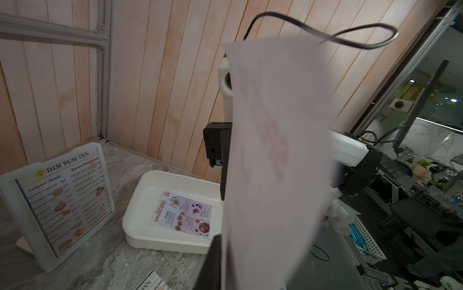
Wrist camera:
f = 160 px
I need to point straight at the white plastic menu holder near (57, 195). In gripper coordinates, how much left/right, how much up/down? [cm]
Left by 33.6 cm, then down by 13.4 cm.
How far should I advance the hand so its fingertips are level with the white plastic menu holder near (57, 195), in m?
About 0.183 m.
